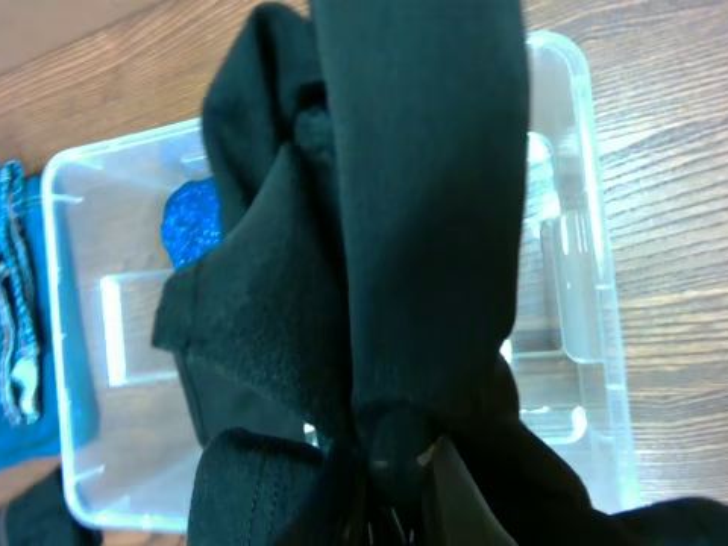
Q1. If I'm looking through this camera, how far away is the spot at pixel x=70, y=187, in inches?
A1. Approx. 16 inches.

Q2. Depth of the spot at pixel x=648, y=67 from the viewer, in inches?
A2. Approx. 14 inches.

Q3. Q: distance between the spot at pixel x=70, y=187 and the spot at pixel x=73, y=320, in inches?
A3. Approx. 4 inches.

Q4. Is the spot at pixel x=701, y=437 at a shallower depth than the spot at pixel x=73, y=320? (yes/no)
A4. Yes.

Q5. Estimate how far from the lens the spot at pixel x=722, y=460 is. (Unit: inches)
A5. Approx. 13 inches.

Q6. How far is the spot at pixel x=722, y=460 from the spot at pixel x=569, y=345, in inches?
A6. Approx. 5 inches.

